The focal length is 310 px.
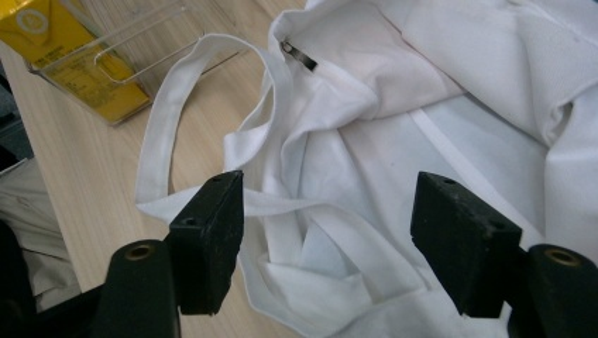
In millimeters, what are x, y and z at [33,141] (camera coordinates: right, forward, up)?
(-248, 284, 26)

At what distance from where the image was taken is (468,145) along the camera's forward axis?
23.0cm

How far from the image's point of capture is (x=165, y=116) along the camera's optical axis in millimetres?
263

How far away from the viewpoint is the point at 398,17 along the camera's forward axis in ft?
0.827

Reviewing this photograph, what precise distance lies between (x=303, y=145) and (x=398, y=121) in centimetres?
8.2

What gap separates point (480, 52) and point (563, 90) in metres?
0.063

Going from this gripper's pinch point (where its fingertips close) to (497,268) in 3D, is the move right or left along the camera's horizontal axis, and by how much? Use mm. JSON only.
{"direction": "right", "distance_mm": 36}

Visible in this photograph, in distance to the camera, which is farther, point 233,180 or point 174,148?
point 174,148

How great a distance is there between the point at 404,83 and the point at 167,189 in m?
0.202

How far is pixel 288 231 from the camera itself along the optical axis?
201 millimetres

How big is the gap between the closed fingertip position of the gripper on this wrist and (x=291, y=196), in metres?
0.109

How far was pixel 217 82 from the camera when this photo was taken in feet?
0.931

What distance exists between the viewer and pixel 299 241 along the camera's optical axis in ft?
0.664

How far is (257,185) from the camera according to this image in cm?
20.4

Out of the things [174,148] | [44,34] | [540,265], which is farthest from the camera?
[174,148]

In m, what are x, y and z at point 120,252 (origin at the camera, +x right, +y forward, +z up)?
(-0.038, 0.065, -0.018)

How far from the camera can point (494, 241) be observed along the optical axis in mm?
66

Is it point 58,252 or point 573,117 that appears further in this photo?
point 58,252

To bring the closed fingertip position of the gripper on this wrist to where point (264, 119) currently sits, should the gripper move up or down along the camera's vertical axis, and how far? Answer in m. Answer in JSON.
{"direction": "up", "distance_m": 0.041}

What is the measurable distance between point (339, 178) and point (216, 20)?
222 millimetres

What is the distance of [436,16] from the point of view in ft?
0.759

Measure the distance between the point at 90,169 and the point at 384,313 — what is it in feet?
0.849

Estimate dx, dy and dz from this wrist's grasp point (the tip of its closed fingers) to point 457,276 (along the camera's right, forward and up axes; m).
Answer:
(0.031, -0.037, -0.020)

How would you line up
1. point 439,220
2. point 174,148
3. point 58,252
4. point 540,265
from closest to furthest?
1. point 540,265
2. point 439,220
3. point 174,148
4. point 58,252

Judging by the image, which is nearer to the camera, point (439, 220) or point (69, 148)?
point (439, 220)

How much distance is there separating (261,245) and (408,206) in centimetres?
10.7

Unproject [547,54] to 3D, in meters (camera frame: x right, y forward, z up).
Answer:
(0.153, 0.187, 0.071)
